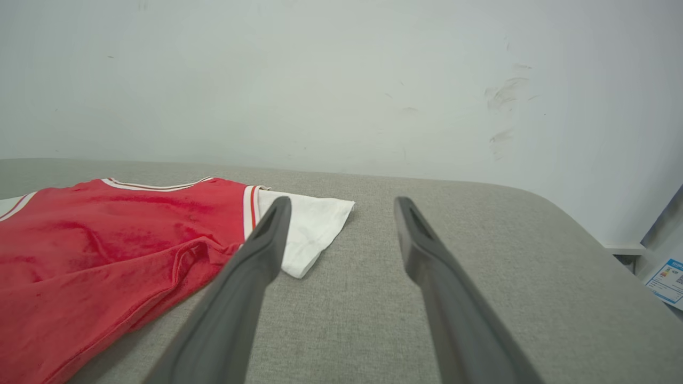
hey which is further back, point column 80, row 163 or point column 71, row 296 point column 80, row 163
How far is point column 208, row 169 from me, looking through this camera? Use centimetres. 43.1 cm
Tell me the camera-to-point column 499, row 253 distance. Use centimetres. 27.4 cm
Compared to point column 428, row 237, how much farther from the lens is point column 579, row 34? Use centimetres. 37.9 cm
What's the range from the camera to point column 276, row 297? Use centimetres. 21.2 cm
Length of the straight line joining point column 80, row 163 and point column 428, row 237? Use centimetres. 61.6 cm
